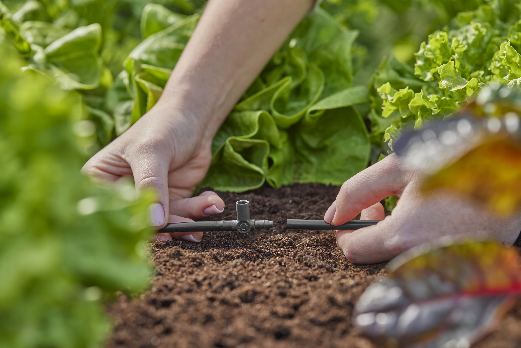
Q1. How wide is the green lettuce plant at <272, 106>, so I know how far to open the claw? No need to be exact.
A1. 21 cm.

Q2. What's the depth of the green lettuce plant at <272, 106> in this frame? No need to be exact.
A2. 48 cm.

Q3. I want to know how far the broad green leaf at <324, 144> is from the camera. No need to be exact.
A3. 49 cm.

